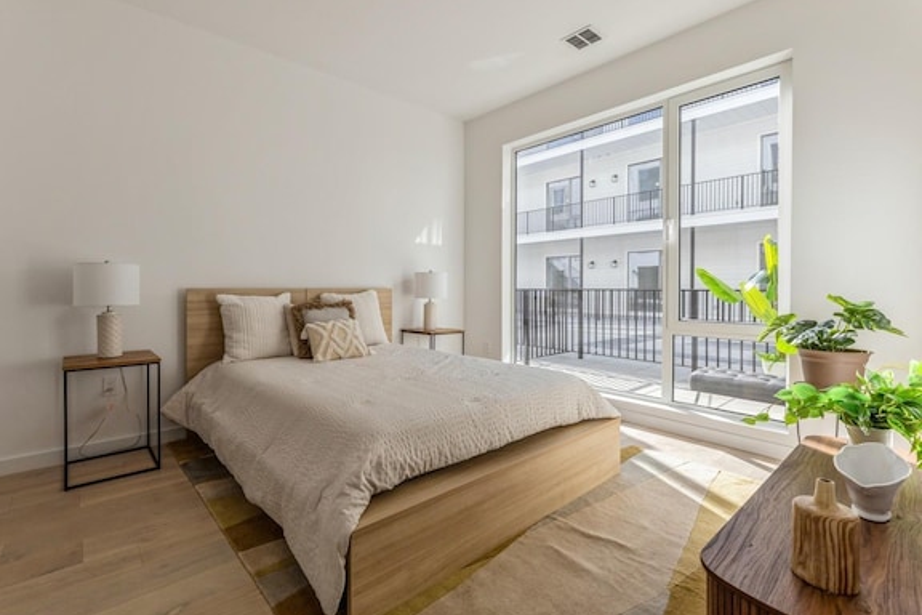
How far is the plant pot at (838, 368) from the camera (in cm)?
224.2
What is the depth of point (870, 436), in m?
1.29
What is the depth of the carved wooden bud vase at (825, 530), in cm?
88.3
